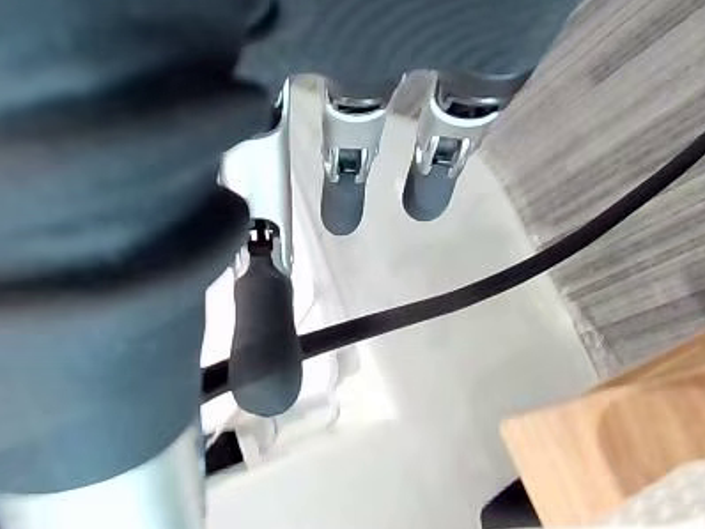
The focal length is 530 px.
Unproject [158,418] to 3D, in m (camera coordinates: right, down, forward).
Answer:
(-0.025, 0.020, 0.065)

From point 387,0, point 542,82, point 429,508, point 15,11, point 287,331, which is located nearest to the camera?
point 15,11

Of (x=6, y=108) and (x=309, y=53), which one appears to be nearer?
(x=6, y=108)

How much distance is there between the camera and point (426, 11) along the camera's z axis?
5.9 cm

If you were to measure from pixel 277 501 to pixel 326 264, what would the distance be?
0.674 ft

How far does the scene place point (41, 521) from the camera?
0.067 metres

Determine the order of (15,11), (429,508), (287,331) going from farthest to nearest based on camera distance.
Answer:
1. (429,508)
2. (287,331)
3. (15,11)

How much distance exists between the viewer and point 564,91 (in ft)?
2.329

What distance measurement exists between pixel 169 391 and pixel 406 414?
1.403ft

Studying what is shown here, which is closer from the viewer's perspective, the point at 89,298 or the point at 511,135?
the point at 89,298

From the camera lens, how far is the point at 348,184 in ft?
0.634

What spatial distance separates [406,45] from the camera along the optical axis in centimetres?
6.4

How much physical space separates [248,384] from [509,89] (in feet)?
0.279

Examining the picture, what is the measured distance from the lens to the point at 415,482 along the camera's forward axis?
1.471ft

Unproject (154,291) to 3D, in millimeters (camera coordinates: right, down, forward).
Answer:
(-20, 3, 52)

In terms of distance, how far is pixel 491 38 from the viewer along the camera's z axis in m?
0.067

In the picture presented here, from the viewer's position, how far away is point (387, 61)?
0.217 ft

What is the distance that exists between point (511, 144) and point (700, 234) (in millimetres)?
262

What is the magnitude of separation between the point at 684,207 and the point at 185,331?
2.290ft

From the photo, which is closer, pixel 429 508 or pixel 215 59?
pixel 215 59

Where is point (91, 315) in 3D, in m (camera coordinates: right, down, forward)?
(-0.024, 0.005, 0.048)

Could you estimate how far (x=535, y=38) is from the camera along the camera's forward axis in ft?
0.233

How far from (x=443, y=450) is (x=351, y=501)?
0.109 metres
